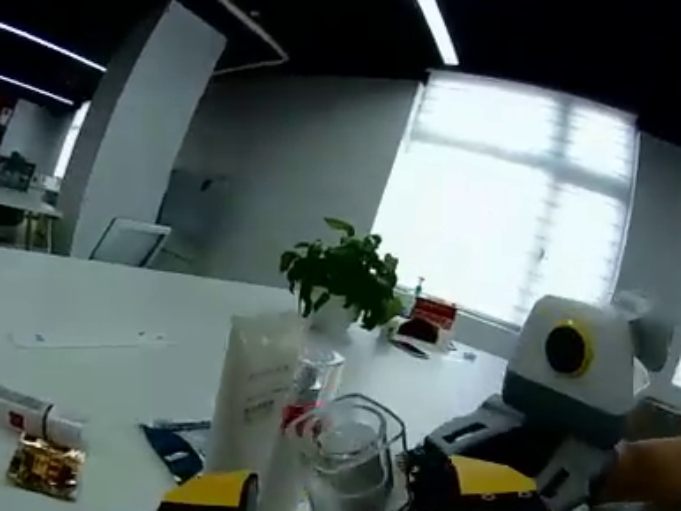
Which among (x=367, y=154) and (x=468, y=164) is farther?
(x=367, y=154)

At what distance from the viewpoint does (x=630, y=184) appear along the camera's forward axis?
191.5 cm

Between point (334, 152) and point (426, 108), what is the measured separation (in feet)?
2.59

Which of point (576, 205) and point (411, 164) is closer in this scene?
point (576, 205)

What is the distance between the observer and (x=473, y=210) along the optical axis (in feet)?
7.84

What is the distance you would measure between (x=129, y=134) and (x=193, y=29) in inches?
40.27

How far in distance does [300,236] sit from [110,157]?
159.0 cm

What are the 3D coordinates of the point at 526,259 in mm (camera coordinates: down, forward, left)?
(7, 2197, -1195)

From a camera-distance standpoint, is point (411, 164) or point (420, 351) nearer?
point (420, 351)

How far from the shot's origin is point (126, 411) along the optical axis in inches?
12.92

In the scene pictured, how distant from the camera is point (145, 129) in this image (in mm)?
2474

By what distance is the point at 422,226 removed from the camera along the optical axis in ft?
8.28

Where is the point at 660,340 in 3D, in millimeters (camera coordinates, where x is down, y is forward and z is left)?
(38, 133, -161)

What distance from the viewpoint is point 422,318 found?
1660 mm

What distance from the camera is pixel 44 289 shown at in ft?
1.84

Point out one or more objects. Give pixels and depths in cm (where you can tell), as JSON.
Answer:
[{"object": "potted plant", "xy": [339, 274], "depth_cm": 103.5}, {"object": "red-collared pump bottle", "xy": [313, 392], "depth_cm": 21.4}, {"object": "dark sachet", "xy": [177, 444], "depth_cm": 30.5}, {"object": "small white tube", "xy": [22, 409]}, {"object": "gold sachet", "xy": [43, 466]}]

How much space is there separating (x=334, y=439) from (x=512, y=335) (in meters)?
2.40

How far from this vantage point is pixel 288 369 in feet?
0.62
